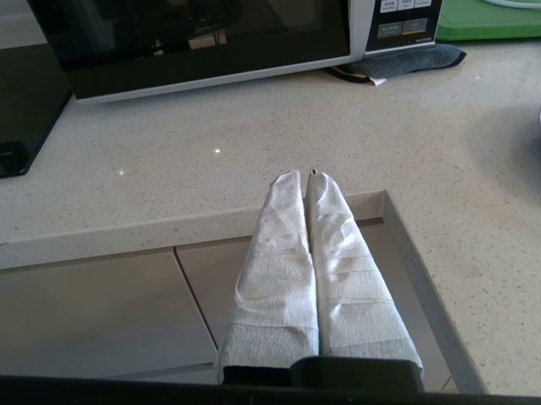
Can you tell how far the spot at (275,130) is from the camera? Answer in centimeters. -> Roughly 42.0 centimeters from the viewpoint.
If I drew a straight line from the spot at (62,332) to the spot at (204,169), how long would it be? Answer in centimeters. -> Looks like 27.7 centimeters.
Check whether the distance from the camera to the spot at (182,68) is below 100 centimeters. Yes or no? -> yes
